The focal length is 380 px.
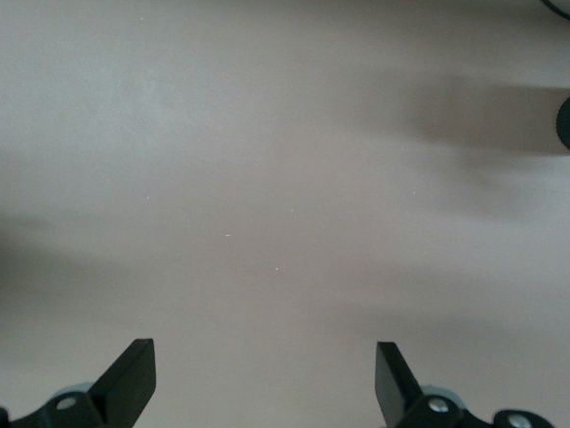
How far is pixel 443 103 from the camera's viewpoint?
546 millimetres

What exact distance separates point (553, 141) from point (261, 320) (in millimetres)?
517

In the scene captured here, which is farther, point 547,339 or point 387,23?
point 547,339

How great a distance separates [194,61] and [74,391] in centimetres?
51.7

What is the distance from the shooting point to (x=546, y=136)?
0.546 m

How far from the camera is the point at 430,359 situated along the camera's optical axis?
58.8cm

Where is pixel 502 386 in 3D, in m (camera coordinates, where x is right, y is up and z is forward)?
(0.348, -0.276, 0.590)

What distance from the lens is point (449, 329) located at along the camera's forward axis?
0.582m

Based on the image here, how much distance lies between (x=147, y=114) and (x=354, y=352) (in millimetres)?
481

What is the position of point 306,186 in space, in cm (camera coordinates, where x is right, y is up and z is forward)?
(3.2, 4.1, 56.4)

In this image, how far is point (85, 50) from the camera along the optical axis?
1.809ft

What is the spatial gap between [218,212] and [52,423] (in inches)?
18.73

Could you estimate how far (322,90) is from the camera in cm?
54.8

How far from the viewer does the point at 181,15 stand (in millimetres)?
542

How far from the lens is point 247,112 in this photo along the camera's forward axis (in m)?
0.555

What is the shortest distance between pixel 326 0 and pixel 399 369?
546mm

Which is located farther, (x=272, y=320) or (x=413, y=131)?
(x=272, y=320)

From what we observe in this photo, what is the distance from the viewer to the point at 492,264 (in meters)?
0.569

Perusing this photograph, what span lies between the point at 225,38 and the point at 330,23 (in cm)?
15.3

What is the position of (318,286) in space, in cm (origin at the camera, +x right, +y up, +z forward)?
(5.1, -11.1, 58.0)

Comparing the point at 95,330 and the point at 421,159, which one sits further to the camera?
the point at 95,330
